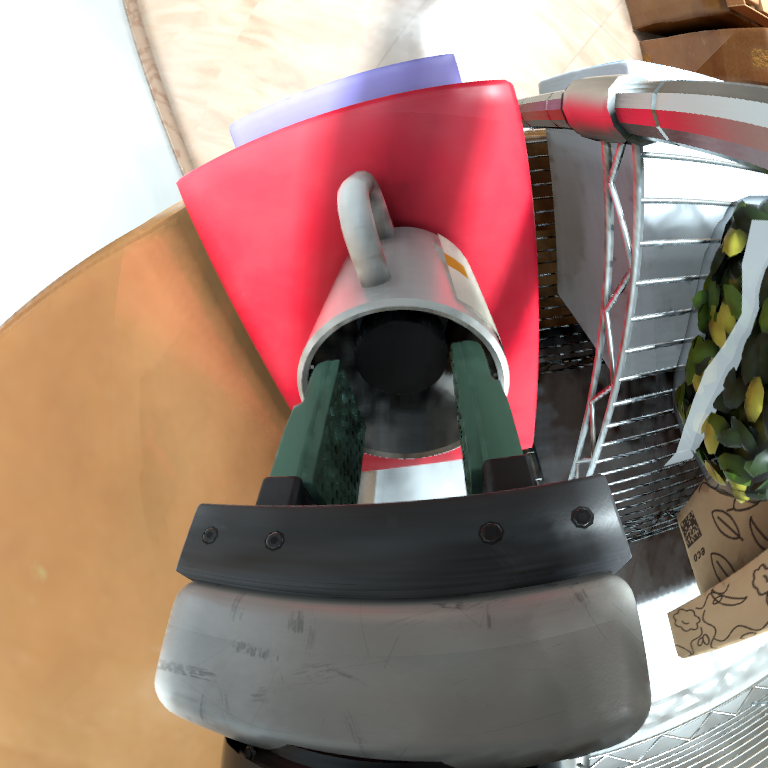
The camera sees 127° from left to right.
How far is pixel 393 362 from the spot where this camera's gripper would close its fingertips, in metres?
0.01

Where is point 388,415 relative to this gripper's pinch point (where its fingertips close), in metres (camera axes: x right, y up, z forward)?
(-0.005, -0.013, 0.038)

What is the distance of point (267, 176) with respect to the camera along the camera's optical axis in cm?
15.8

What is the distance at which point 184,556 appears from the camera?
64mm

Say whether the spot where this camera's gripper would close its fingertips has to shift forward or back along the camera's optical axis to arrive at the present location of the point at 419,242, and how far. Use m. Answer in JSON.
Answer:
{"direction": "forward", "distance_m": 0.019}

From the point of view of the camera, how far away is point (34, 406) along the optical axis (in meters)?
0.08

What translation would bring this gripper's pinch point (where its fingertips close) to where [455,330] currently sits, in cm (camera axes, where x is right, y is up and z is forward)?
(3.3, 3.3, 6.3)

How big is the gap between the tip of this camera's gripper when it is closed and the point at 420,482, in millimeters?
484

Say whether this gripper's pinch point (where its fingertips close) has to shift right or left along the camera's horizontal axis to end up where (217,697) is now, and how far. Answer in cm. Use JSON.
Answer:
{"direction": "left", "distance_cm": 3.7}

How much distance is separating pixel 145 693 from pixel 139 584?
0.06 m

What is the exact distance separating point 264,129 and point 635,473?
67.7 centimetres

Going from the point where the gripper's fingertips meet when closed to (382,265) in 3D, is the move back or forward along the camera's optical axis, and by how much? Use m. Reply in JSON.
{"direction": "back", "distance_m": 0.021}

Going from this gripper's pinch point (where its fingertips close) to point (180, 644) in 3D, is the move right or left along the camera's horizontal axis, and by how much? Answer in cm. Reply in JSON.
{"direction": "left", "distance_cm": 4.8}

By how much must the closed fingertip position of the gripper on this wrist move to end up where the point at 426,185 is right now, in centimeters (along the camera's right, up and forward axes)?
(1.5, 10.6, 2.9)

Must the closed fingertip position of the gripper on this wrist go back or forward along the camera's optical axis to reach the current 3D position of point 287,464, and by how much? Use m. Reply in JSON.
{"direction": "back", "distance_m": 0.043}

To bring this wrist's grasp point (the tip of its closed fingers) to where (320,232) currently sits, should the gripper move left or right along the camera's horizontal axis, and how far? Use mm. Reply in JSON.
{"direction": "left", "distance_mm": 43}

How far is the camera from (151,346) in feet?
0.51

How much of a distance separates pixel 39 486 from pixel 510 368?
0.28 meters

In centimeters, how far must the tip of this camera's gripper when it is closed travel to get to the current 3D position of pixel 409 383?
1.3

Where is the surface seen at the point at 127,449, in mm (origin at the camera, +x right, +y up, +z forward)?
(-120, -31, 129)
